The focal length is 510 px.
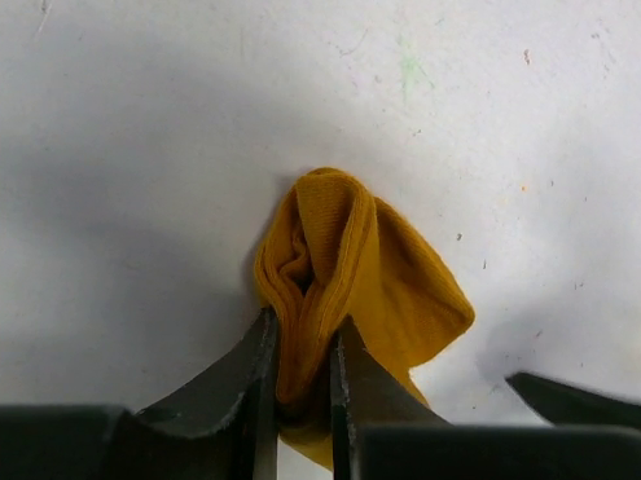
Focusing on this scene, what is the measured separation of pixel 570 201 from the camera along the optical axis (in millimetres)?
251

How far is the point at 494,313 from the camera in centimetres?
24.0

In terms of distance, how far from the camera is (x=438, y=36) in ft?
0.563

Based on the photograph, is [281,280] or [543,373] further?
[543,373]

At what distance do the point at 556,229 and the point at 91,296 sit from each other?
21.5cm

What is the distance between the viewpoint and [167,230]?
13.7 cm

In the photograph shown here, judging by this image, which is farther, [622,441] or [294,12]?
[294,12]

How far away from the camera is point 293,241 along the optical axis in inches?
6.04

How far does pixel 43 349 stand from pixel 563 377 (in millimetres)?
293

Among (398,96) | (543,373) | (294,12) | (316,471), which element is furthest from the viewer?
(543,373)

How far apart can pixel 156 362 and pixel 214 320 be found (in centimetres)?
2.0

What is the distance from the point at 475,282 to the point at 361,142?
0.095 metres

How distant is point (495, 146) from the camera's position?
0.672 feet

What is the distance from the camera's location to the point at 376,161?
0.563 feet

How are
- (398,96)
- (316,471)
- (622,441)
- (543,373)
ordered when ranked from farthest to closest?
1. (543,373)
2. (316,471)
3. (398,96)
4. (622,441)

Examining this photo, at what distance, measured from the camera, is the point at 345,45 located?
15.2cm

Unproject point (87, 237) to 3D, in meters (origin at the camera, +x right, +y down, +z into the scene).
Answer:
(-0.057, -0.001, 0.125)

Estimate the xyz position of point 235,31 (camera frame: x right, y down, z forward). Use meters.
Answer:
(-0.022, -0.053, 0.132)

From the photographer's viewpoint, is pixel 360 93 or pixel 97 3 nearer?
pixel 97 3

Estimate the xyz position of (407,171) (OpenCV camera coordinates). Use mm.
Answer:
(31, -24, 181)

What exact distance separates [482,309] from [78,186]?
180 mm

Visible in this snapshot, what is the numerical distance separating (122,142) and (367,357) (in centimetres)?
7.7

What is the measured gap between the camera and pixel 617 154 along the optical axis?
0.265 m
